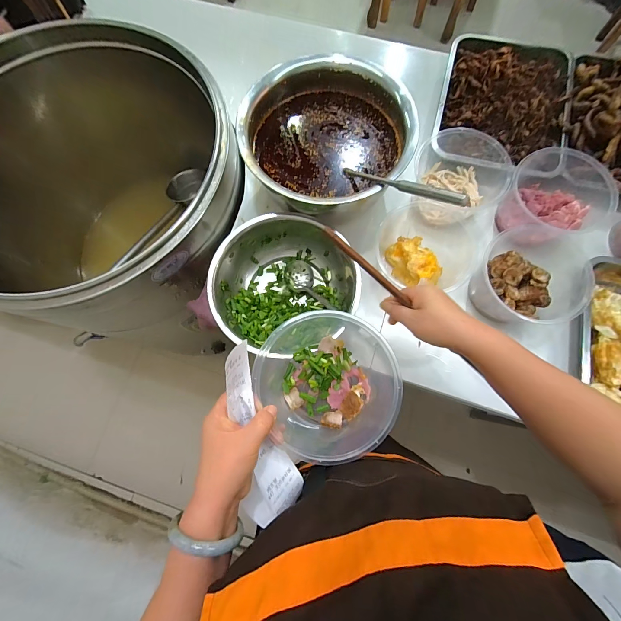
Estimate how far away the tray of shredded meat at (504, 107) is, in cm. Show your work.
Edges: (439, 104), (568, 103)
Real size ≈ 28.1 cm
Size in pixels = sqrt((568 - 439)^2 + (104 - 103)^2) = 129 px
Focal length ≈ 300 px
Distance = focal length * real size / size in pixels = 300 * 28.1 / 129 = 65.3 cm
